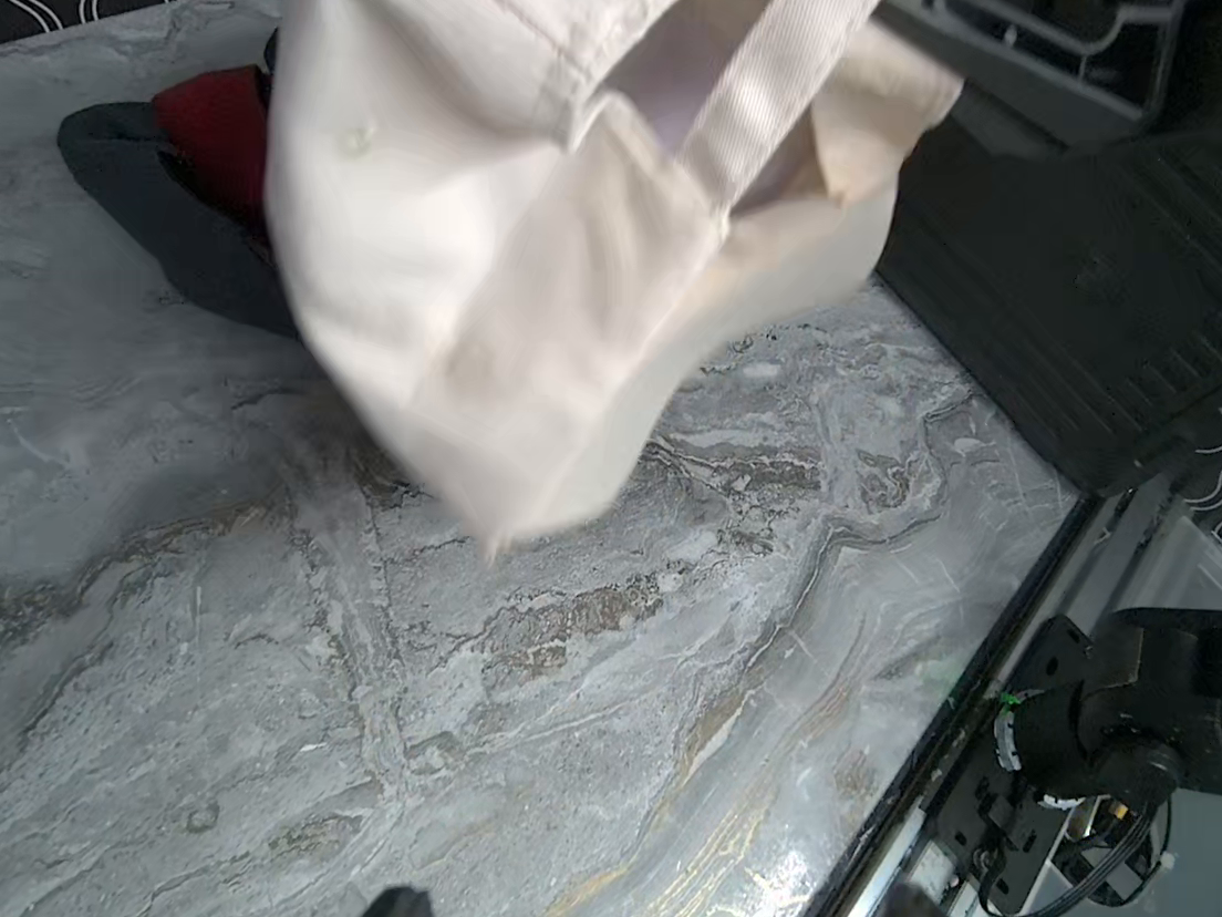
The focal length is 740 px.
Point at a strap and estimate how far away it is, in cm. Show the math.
Pixel: (727, 145)
Edge pixels: (769, 2), (844, 50)
Apparent size = √((844 - 769)² + (50 - 2)²) = 89 px
Actual size ≈ 1.7 cm
Distance from the camera = focal length × actual size / apparent size = 740 × 1.7 / 89 = 14.1 cm
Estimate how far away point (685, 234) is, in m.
0.16
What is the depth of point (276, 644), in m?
0.38
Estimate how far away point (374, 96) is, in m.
0.15
